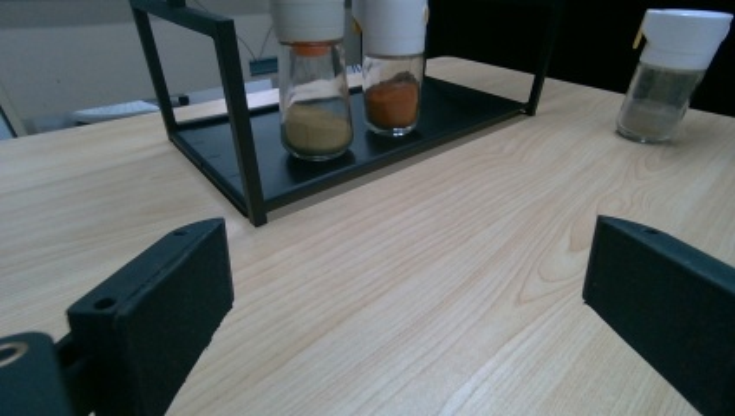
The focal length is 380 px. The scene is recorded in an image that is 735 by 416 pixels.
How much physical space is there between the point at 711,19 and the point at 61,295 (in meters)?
0.609

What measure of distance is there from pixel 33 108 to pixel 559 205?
1643mm

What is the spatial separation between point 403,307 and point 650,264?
0.169 meters

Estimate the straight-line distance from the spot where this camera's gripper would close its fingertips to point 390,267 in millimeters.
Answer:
155

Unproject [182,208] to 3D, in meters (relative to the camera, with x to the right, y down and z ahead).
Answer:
(-0.158, 0.000, 0.322)

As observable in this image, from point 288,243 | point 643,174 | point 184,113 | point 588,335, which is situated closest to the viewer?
point 588,335

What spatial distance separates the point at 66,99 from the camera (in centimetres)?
130.9

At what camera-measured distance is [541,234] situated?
0.980 ft

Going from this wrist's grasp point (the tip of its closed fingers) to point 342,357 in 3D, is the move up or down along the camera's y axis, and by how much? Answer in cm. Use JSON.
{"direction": "down", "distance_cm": 7.3}

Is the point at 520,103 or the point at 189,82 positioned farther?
the point at 189,82

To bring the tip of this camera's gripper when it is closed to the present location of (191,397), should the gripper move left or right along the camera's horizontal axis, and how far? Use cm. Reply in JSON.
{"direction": "left", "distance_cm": 9.6}

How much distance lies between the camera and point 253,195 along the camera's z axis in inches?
11.44

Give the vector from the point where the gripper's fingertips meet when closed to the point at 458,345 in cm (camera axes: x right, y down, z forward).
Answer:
(4.2, 6.9, 9.8)

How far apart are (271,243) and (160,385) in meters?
0.221

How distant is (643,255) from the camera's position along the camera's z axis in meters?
0.079

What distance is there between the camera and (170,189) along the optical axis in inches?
13.65

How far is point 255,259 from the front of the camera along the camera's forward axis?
0.271m

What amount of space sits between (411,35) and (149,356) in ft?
1.221

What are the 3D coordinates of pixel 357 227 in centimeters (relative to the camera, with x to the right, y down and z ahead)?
(-0.7, 1.5, 30.3)

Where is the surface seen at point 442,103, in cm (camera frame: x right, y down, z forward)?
(10.7, -15.0, 53.3)

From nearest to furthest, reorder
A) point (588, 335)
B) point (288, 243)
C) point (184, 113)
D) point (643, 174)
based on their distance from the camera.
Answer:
1. point (588, 335)
2. point (288, 243)
3. point (643, 174)
4. point (184, 113)

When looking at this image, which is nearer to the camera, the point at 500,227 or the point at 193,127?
the point at 500,227

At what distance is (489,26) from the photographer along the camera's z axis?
3.504ft

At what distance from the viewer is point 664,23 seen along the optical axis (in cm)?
39.3

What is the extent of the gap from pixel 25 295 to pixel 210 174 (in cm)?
15.8

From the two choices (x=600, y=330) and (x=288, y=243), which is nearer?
(x=600, y=330)

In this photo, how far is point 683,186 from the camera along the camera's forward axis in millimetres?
369
